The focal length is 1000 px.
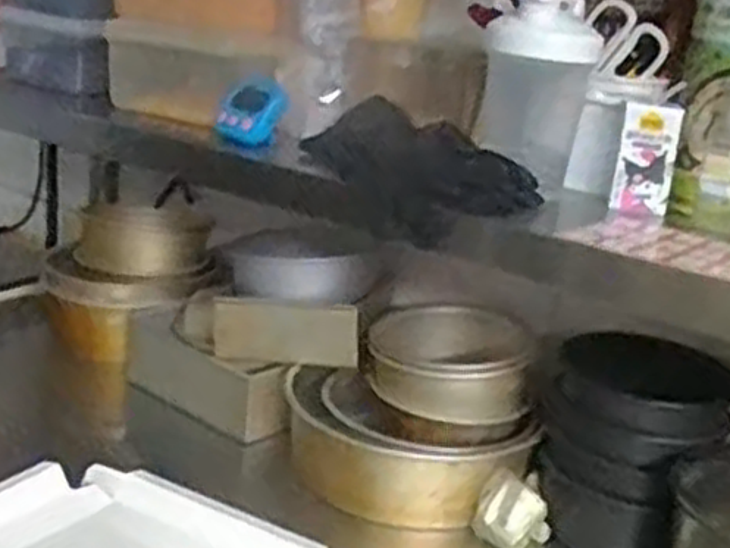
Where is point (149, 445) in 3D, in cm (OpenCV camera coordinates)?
(-24.8, 19.7, 116.1)

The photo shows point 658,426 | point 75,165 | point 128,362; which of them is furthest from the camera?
point 75,165

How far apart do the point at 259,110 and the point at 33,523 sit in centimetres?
39.4

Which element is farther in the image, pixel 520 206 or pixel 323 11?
pixel 323 11

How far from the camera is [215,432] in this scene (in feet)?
3.556

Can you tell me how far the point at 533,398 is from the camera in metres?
0.976

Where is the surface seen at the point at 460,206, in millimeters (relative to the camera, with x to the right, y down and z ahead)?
(75, -53, 791)

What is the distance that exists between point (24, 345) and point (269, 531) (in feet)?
2.071

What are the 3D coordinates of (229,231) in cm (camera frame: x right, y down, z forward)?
(-17.0, -5.4, 126.0)

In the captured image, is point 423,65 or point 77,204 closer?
point 423,65

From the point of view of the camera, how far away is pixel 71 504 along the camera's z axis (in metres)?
0.828

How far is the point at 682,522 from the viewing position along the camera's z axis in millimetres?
803

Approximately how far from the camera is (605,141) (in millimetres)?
840

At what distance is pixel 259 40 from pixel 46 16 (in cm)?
27.8

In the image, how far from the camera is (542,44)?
763 mm

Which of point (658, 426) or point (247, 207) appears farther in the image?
point (247, 207)

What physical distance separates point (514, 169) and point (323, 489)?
1.171 ft

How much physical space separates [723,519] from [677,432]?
0.263 feet

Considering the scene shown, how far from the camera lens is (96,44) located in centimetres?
105.5

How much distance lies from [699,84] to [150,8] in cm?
52.4

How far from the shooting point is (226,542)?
31.52 inches

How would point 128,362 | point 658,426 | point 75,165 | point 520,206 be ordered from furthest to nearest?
1. point 75,165
2. point 128,362
3. point 658,426
4. point 520,206

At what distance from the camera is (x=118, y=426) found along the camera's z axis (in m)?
1.183
